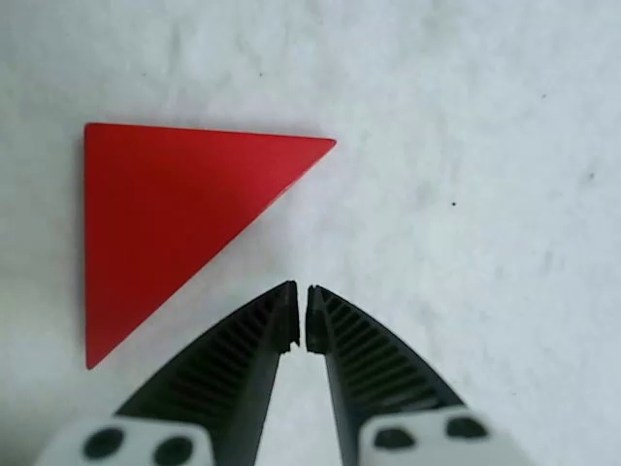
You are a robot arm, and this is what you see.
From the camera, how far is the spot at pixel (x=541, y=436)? 6.4 inches
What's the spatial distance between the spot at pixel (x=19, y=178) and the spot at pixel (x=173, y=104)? 1.9 inches
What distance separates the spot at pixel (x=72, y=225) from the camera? 5.0 inches
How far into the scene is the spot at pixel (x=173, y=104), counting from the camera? 5.0 inches
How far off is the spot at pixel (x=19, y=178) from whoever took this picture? 4.8 inches
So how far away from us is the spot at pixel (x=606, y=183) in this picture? 6.1 inches
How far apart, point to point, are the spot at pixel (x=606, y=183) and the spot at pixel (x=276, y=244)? 4.7 inches
